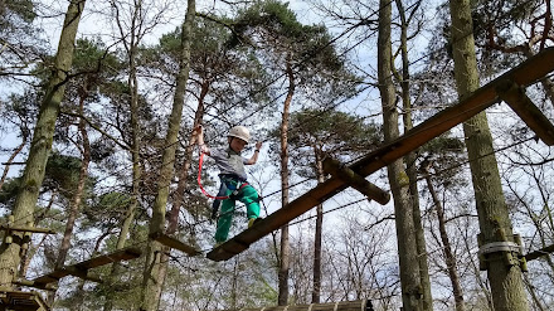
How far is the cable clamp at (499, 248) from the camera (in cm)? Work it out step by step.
Edges: (479, 248), (519, 246)
Actual span ≈ 33.3 cm
Span in the image = √((519 - 479)² + (248 - 246)²) = 40 px
Focal length ≈ 520 px
Distance = focal length · actual span / span in the image = 520 · 33.3 / 40 = 432.9 cm
